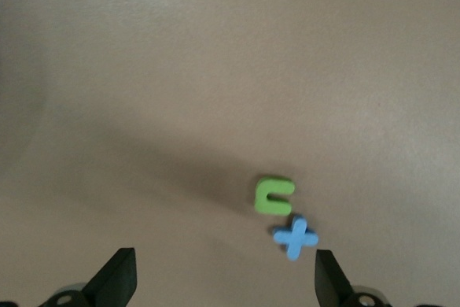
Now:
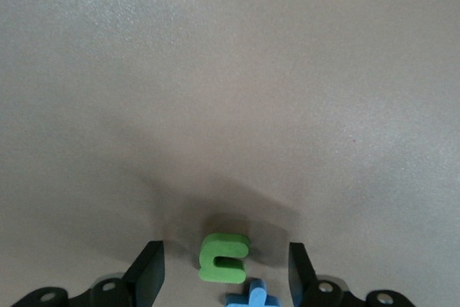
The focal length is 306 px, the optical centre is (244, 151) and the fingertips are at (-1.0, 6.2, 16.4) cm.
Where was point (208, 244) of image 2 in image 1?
[263, 183]
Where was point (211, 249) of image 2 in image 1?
[266, 186]
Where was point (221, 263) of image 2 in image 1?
[273, 198]
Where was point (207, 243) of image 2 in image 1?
[262, 183]
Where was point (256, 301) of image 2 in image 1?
[298, 230]
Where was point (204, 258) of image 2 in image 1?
[259, 194]
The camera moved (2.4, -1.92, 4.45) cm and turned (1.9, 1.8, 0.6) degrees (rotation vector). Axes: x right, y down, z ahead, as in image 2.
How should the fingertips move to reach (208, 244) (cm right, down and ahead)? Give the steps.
Same point in image 1: (263, 183)
Lens distortion: small
With the camera's turn undone = (263, 183) rotated by (-1.9, -1.8, -0.6) degrees = (254, 193)
Disparity in y = 193 − 244 = -51 px
Pixels from centre = 193 − 151 = 42 px
Depth = (focal length × move down − pixels from centre × move ahead) ÷ disparity = (306 × (-1.92) − 42 × 4.45) ÷ (-51) = (-587.52 − 186.9) ÷ (-51) = -774.42 ÷ (-51) = 15.2 cm
Right of the camera = (x − centre x) × depth ÷ focal length = (208 − 244) × 15.2 ÷ 306 = -1.8 cm
Down from the camera = (y − centre y) × depth ÷ focal length = (244 − 151) × 15.2 ÷ 306 = 4.6 cm
From the fingertips = (right, down, depth) − fingertips = (-1.8, 4.6, 15.2) − (-1.0, 6.2, 16.4) = (-0.8, -1.6, -1.2) cm
Would closing now pinch that exact spot? maybe
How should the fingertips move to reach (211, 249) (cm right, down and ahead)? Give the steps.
Same point in image 1: (266, 186)
Lens distortion: small
With the camera's turn undone = (266, 186) rotated by (-1.9, -1.8, -0.6) degrees = (257, 196)
Disparity in y = 196 − 249 = -53 px
Pixels from centre = 196 − 151 = 45 px
Depth = (focal length × move down − pixels from centre × move ahead) ÷ disparity = (306 × (-1.92) − 45 × 4.45) ÷ (-53) = (-587.52 − 200.25) ÷ (-53) = -787.77 ÷ (-53) = 14.9 cm
Right of the camera = (x − centre x) × depth ÷ focal length = (211 − 244) × 14.9 ÷ 306 = -1.6 cm
Down from the camera = (y − centre y) × depth ÷ focal length = (249 − 151) × 14.9 ÷ 306 = 4.8 cm
From the fingertips = (right, down, depth) − fingertips = (-1.6, 4.8, 14.9) − (-1.0, 6.2, 16.4) = (-0.6, -1.4, -1.5) cm
Would closing now pinch that exact spot? maybe
